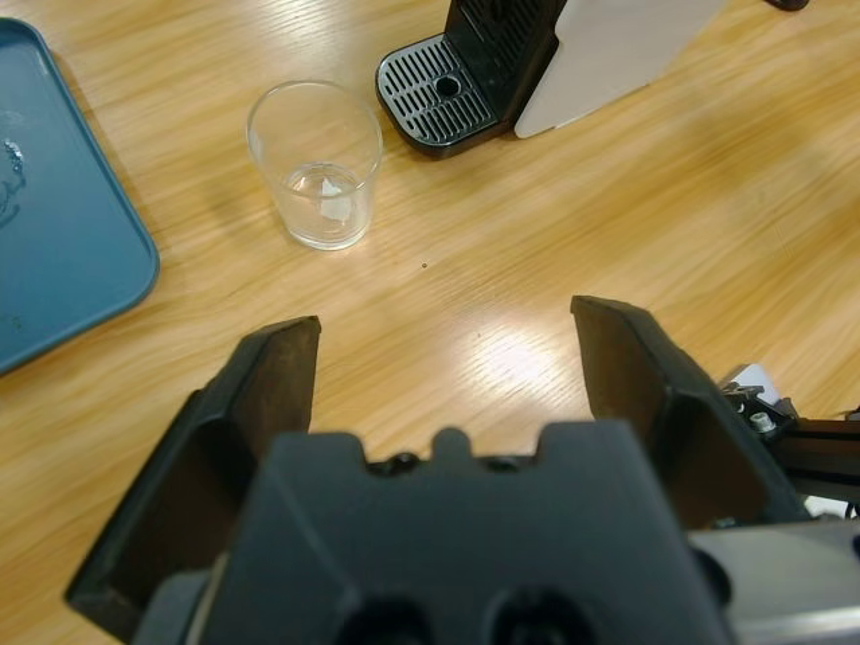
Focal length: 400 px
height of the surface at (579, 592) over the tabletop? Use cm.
25.2 cm.
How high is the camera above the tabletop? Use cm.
29.2 cm.
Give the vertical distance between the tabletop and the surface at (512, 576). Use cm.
24.9 cm.
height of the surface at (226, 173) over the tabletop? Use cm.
0.0 cm.
